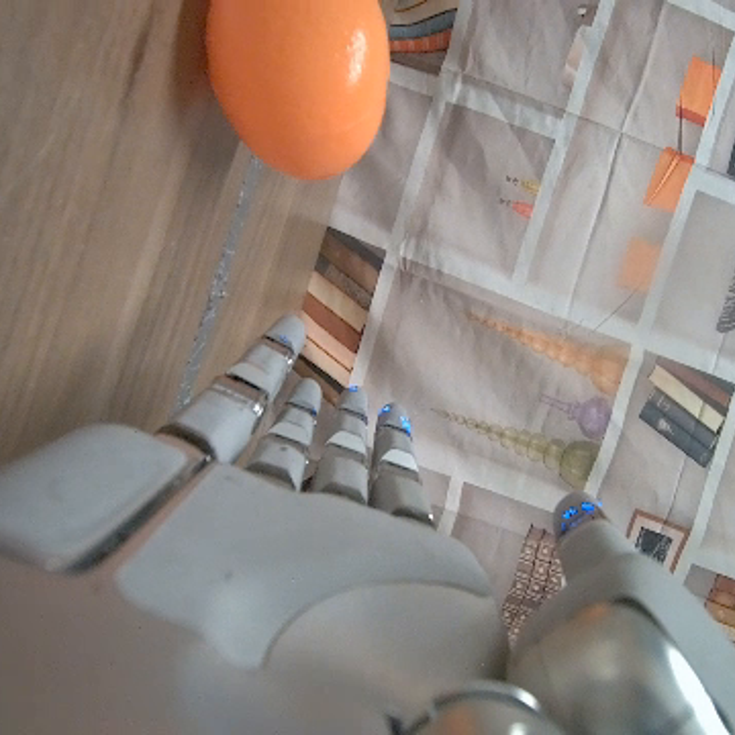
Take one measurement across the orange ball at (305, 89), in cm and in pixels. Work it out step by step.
Real size ≈ 6.6 cm
Edges: (215, 89), (386, 89)
Size in the image = 386 − 215 = 171 px
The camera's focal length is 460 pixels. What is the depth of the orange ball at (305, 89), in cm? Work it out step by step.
Depth = focal length × real size ÷ size in the image = 460 × 6.6 ÷ 171 = 17.8 cm
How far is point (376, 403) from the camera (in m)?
0.539
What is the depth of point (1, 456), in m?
0.143
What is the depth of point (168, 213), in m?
0.195
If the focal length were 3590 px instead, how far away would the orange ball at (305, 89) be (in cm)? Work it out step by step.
Depth = focal length × real size ÷ size in the image = 3590 × 6.6 ÷ 171 = 138.6 cm
